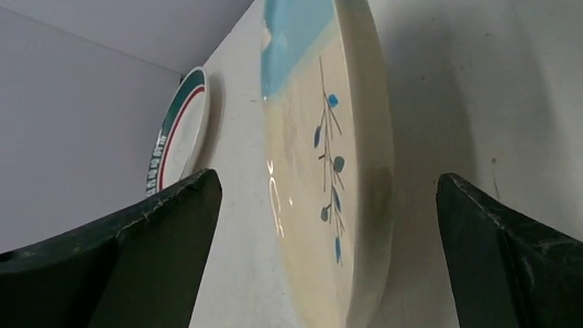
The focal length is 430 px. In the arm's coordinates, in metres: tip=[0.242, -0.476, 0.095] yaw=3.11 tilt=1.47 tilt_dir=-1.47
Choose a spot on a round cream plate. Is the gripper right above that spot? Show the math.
Round cream plate: at (323, 83)
Going straight down, the gripper lands at: (471, 228)
Offset right in the image ≈ -0.019 m
Offset up in the image ≈ 0.058 m
Image right, in the arm's axes = (cos(yaw), sin(yaw)) = (cos(3.11), sin(3.11)) = (-1.000, 0.032)
Image up, in the arm's axes = (-sin(yaw), cos(yaw)) = (-0.032, -1.000)
Move = offset right · image right + offset up · image up = -0.019 · (-1.000, 0.032) + 0.058 · (-0.032, -1.000) = (0.017, -0.059) m
Target = tip + move = (0.242, -0.476) + (0.017, -0.059) = (0.259, -0.535) m
Length of the move = √(0.017² + (-0.059)²) = 0.061 m
Lined up (within 0.02 m)? 0.061 ≥ 0.02, so no
